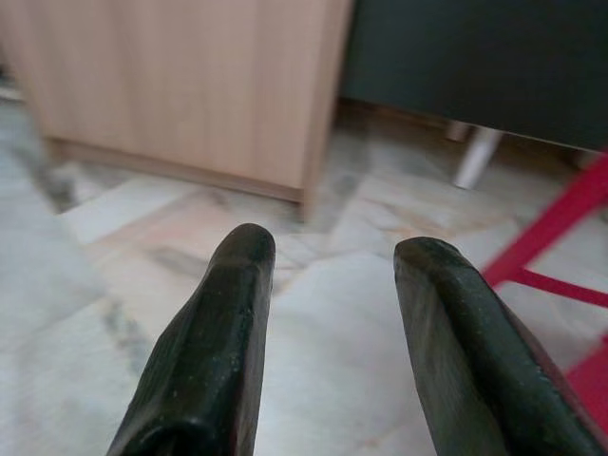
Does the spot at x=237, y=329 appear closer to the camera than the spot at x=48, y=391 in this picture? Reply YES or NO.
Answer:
YES
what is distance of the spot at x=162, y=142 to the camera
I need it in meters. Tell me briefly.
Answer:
It's 0.741 meters away.
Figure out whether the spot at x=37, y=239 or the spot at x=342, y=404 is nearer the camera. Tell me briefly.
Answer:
Pretty sure it's the spot at x=342, y=404.
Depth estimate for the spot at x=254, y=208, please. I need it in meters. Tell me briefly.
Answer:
I'd say 0.833 meters.
